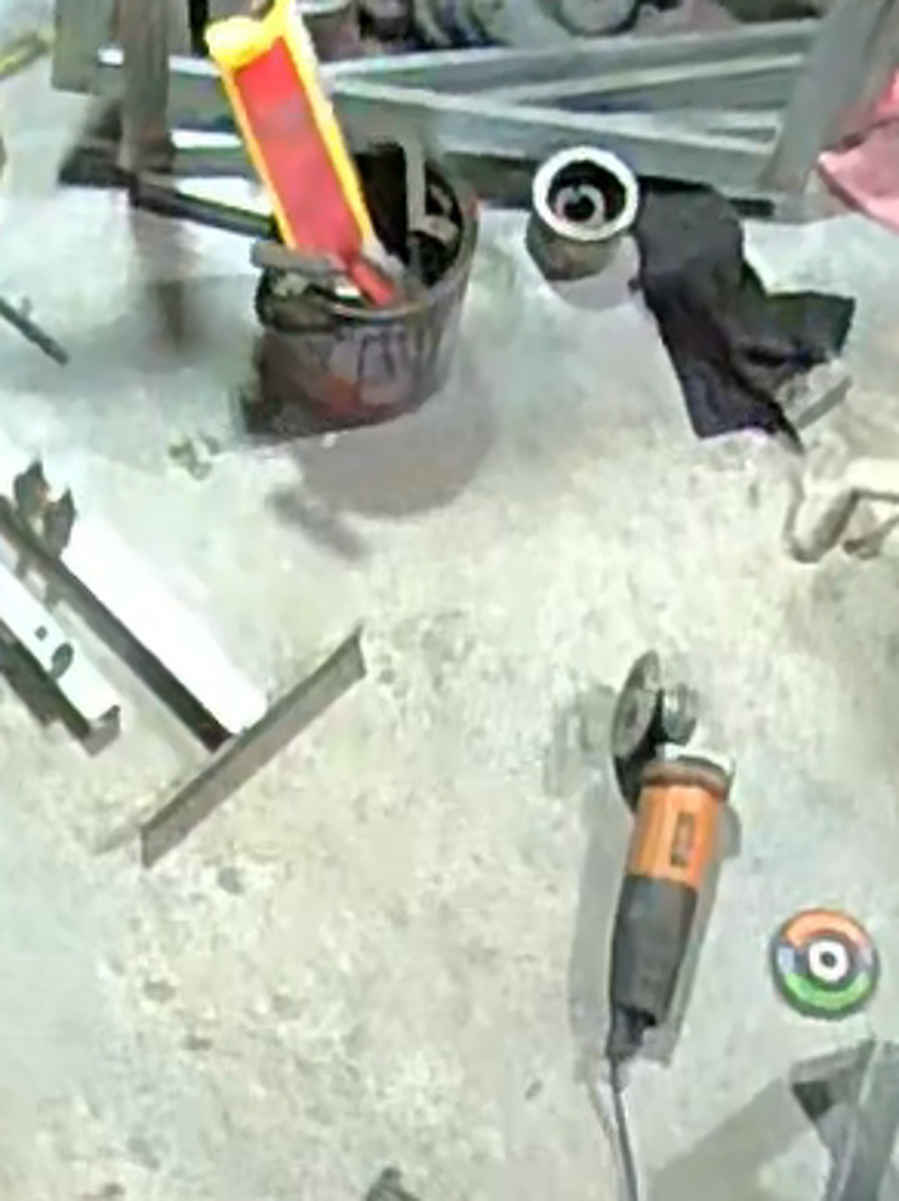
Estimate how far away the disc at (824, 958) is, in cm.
139.8
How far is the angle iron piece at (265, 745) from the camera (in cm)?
145.5
